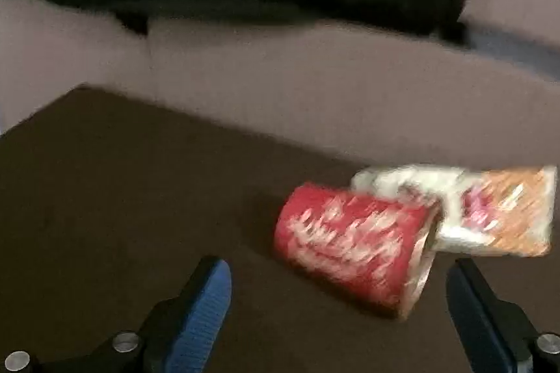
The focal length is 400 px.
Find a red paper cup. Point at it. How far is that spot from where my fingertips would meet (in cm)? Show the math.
Where the fingertips would meet: pixel (335, 260), depth ≈ 13.1 cm
Red paper cup: pixel (369, 246), depth ≈ 20.5 cm
Ahead = object depth - fingertip depth = 20.5 - 13.1 = 7.4 cm
Right of the fingertips ≈ 1.8 cm
Down from the fingertips ≈ 1.3 cm
Straight-line distance = √(ahead² + right² + down²) = √(7.4² + 1.8² + 1.3²) = 7.7 cm
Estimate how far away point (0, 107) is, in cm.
54.9
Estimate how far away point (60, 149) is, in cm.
30.7
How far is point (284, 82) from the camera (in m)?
0.334
